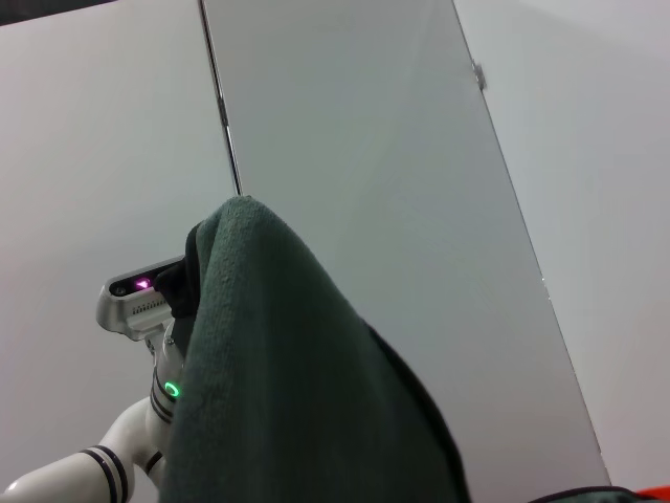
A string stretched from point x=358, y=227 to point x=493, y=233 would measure 19.1 cm.
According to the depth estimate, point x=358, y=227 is 87.5 cm from the camera.
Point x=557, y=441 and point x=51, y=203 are 73.3 cm apart.
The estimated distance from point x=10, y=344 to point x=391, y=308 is 48.1 cm.
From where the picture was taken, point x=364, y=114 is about 92.1 cm away.
